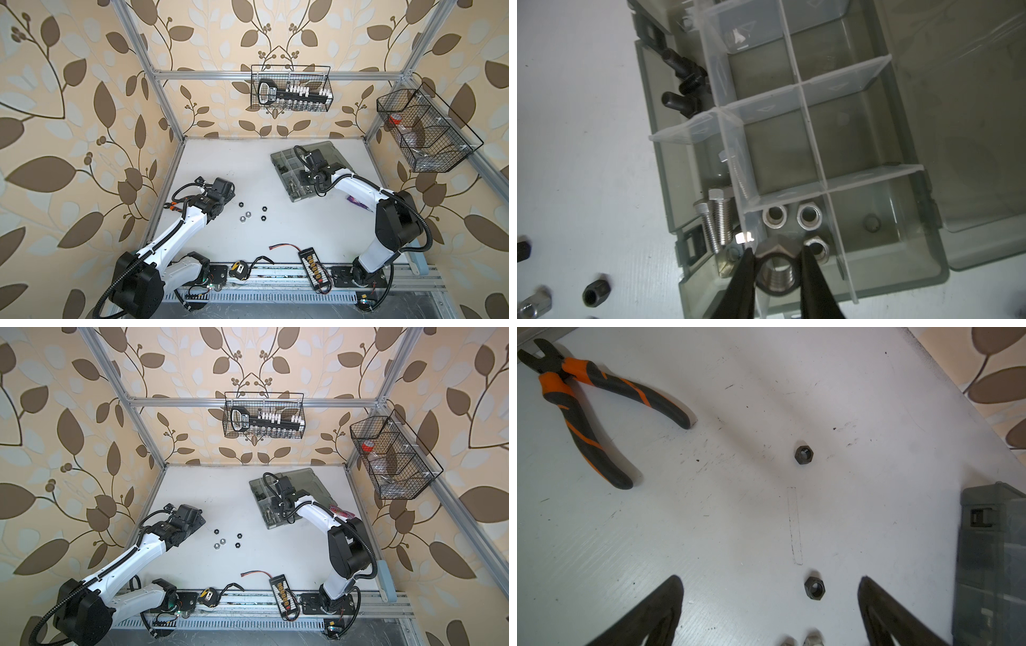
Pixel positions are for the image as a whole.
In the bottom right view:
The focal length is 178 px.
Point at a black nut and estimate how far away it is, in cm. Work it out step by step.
Position in the image: (815, 587)
Edges: (805, 581), (823, 594)
Size in the image = √((823 - 805)² + (594 - 581)²) = 22 px
True size ≈ 2.5 cm
Depth = focal length · true size / size in the image = 178 · 2.5 / 22 = 20.2 cm
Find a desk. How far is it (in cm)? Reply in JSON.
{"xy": [709, 521], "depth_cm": 19.7}
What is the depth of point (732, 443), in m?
0.215
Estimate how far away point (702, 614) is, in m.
0.183
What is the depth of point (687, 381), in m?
0.212
